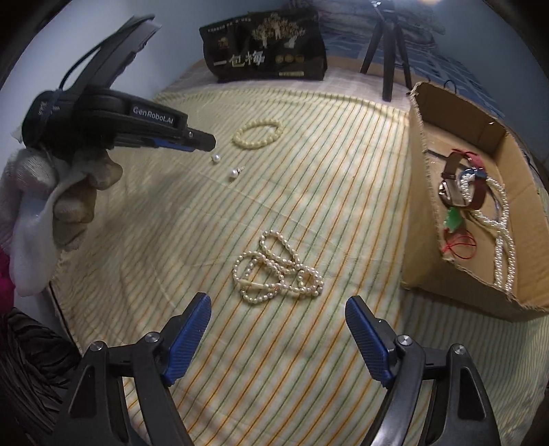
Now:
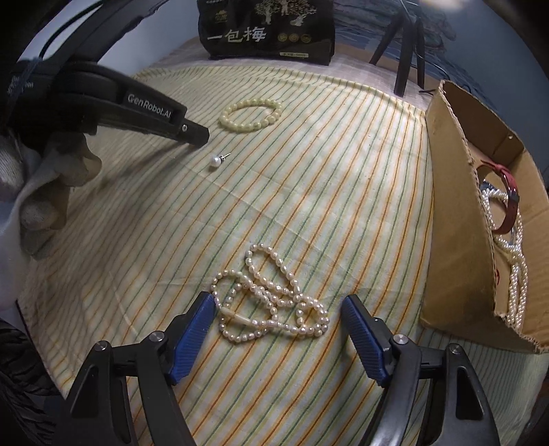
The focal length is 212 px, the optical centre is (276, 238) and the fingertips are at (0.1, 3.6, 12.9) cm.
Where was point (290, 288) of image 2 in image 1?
[293, 260]
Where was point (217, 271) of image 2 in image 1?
[238, 252]
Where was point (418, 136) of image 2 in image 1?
[399, 136]
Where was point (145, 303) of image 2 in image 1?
[183, 282]
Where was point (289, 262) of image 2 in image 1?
[292, 242]
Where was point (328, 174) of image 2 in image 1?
[320, 176]
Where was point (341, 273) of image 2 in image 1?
[332, 247]
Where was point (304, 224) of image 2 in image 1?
[302, 215]
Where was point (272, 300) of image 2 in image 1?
[280, 269]
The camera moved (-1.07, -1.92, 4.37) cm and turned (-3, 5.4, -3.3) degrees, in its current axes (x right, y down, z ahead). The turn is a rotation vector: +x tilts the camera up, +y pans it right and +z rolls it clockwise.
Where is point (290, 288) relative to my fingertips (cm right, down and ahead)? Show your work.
Same point in image 1: (293, 260)
Lens distortion: small
With the camera's turn undone = (293, 260) rotated by (3, -5.4, 3.3) degrees = (272, 249)
Parallax in y = 249 - 288 = -39 px
Pixels from centre = 249 - 238 = 11 px
Depth = (focal length * move down - pixels from centre * move ahead) / parallax = (212 * (-1.92) - 11 * 4.37) / (-39) = (-407.04 - 48.07) / (-39) = -455.11 / (-39) = 11.7 cm
Right of the camera = (x - centre x) * depth / focal length = (290 - 276) * 11.7 / 212 = 0.8 cm
Down from the camera = (y - centre y) * depth / focal length = (288 - 238) * 11.7 / 212 = 2.8 cm
Offset = (right, down, depth) - fingertips = (0.8, 2.8, 11.7) - (0.1, 3.6, 12.9) = (0.7, -0.8, -1.2) cm
If I closed now, would that point be between the fingertips? maybe
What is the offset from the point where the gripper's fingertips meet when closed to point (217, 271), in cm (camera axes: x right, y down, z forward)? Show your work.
Same point in image 1: (238, 252)
Lens distortion: small
With the camera's turn undone = (238, 252) rotated by (3, -5.4, 3.3) degrees = (217, 238)
Parallax in y = 238 - 271 = -33 px
Pixels from centre = 238 - 238 = 0 px
Depth = (focal length * move down - pixels from centre * move ahead) / parallax = (212 * (-1.92) - 0 * 4.37) / (-33) = (-407.04 - 0) / (-33) = -407.04 / (-33) = 12.3 cm
Right of the camera ~ -3.6 cm
Down from the camera ~ 2.0 cm
Offset = (right, down, depth) - fingertips = (-3.6, 2.0, 12.3) - (0.1, 3.6, 12.9) = (-3.7, -1.6, -0.6) cm
If I closed now, would that point be between the fingertips? maybe
